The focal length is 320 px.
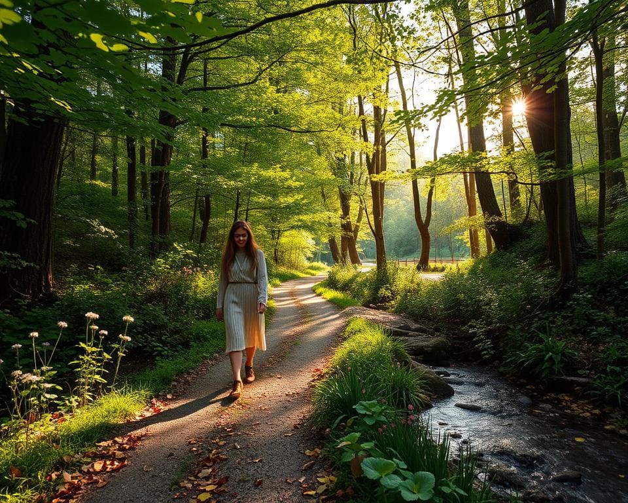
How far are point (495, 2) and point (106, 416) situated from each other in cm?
1372

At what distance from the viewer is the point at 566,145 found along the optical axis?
5.74 m

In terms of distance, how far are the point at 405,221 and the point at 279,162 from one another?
213 ft

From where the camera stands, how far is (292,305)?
38.5 ft

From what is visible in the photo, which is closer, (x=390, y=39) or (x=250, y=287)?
(x=250, y=287)

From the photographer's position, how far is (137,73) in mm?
2635

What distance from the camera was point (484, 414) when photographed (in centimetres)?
432

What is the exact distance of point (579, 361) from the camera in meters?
5.02

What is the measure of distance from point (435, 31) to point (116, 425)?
1618 cm

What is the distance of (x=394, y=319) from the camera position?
8.41 meters

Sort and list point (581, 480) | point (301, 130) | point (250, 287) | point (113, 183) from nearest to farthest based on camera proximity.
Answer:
point (581, 480) < point (250, 287) < point (301, 130) < point (113, 183)

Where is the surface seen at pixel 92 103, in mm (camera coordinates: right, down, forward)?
(-2690, -1792, 3881)

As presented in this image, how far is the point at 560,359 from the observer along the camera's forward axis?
16.7 feet

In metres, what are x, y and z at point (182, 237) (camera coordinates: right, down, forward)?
(-7.22, -0.77, 17.58)

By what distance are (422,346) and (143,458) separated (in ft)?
17.1

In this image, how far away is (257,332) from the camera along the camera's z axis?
179 inches

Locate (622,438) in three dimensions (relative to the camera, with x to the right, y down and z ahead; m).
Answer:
(3.56, 2.16, 3.69)

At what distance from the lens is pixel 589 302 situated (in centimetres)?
604

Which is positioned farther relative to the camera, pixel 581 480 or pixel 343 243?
pixel 343 243

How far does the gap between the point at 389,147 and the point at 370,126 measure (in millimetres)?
8011

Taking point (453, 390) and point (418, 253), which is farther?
point (418, 253)

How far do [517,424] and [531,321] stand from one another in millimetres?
2798

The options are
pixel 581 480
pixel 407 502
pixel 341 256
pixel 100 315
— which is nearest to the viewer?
pixel 407 502
